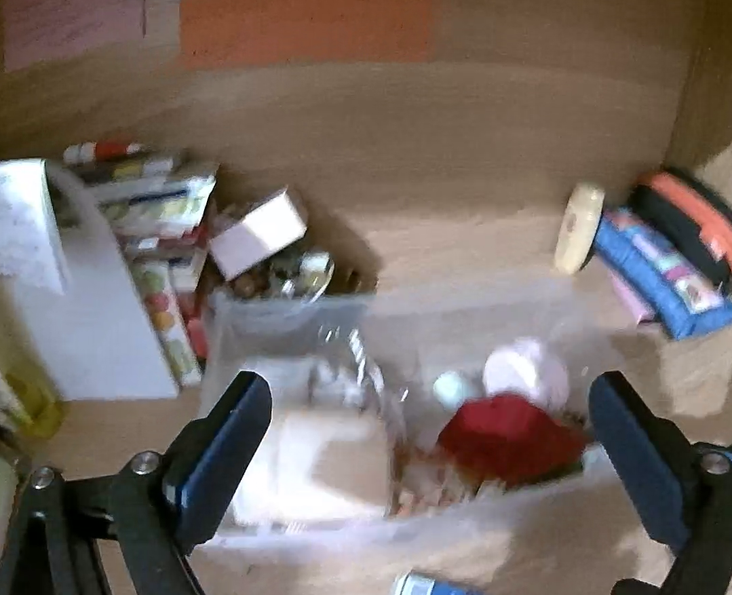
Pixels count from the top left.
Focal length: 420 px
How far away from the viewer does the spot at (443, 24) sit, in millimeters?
282 millimeters
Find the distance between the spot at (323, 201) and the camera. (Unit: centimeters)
36.8 centimeters
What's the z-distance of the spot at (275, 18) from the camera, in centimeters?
25.9 centimeters
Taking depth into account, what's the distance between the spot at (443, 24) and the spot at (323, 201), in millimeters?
187 millimeters
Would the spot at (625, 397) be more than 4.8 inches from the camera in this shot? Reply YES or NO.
NO
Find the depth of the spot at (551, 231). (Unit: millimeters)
439 millimeters
